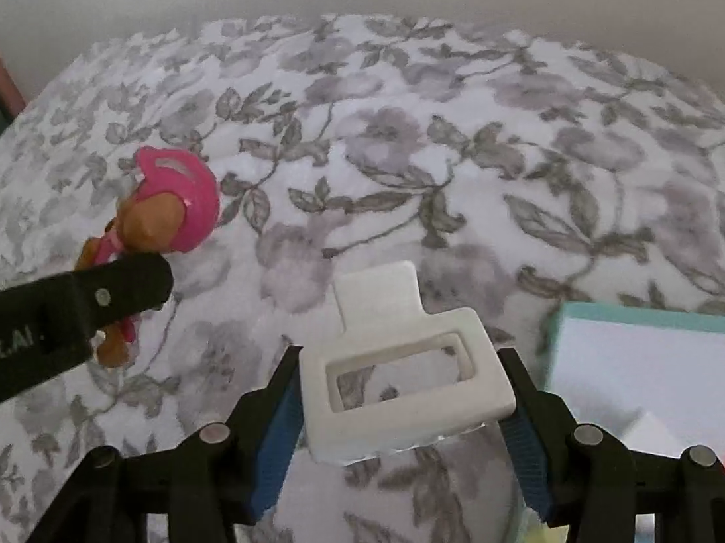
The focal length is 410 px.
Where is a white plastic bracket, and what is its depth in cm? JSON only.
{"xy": [387, 321], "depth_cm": 10.7}
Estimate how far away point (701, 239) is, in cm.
21.0
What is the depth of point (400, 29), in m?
0.374
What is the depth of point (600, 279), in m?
0.207
